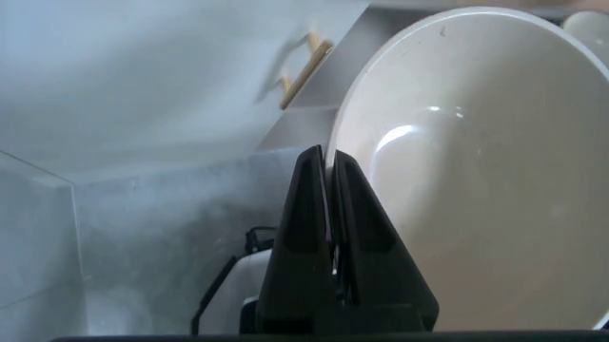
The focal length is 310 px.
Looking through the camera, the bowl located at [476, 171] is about 7.0 in away.
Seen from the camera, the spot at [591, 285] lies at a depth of 5.5 in.
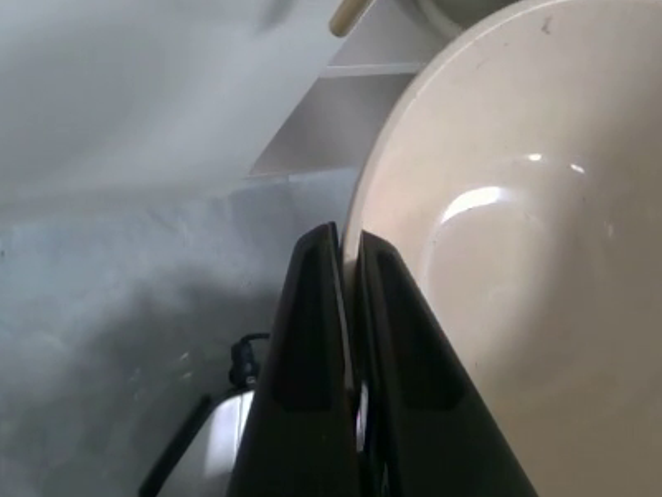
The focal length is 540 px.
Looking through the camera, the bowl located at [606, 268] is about 7.2 in away.
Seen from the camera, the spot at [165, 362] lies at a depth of 29.2 in.
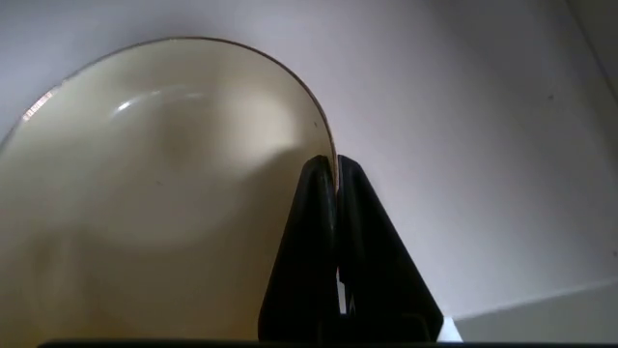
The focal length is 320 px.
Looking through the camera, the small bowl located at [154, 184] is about 6.2 in away.
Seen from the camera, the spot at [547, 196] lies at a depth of 5.4 in.
